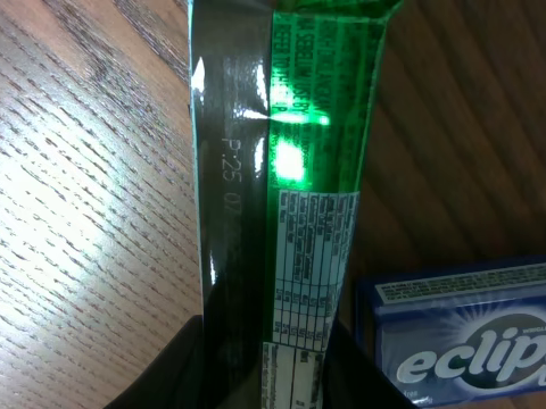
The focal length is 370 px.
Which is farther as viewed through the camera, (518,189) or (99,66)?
(518,189)

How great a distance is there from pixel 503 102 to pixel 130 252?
4.32 inches

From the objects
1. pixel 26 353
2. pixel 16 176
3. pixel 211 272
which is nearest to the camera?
pixel 211 272

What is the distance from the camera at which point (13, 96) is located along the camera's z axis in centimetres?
8.5

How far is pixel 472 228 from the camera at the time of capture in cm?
11.3

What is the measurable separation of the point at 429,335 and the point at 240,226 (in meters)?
0.065

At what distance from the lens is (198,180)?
0.064m

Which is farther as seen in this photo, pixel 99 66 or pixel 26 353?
pixel 26 353

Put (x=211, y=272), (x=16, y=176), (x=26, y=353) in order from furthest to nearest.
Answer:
1. (x=26, y=353)
2. (x=16, y=176)
3. (x=211, y=272)

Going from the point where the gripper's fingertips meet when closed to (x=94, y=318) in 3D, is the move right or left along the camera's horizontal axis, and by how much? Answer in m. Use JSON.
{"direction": "left", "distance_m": 0.050}

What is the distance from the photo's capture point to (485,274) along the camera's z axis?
0.344ft

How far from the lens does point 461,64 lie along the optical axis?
0.095 m

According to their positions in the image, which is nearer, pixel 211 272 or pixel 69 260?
pixel 211 272

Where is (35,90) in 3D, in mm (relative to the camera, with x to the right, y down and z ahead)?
(-56, -27, 85)

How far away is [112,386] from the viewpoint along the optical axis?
121 mm

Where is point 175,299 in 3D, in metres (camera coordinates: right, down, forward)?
(-0.030, 0.029, 0.111)

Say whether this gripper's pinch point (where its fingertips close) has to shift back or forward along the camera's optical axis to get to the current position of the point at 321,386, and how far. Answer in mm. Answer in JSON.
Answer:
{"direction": "back", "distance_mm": 21}

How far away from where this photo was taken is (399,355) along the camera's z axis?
99 millimetres

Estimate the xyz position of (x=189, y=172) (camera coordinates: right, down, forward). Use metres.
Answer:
(-0.022, -0.009, 0.097)

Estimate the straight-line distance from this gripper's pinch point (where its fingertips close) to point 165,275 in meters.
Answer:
0.033

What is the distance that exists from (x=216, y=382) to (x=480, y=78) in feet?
0.323

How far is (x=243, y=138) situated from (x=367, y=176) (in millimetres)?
53

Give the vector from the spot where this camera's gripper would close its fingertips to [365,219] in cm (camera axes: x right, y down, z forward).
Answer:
(3.1, -2.9, 1.3)

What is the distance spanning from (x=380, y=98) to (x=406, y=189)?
0.027 metres

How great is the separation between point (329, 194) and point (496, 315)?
0.070 m

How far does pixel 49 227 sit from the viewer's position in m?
0.098

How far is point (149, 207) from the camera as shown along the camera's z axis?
0.325ft
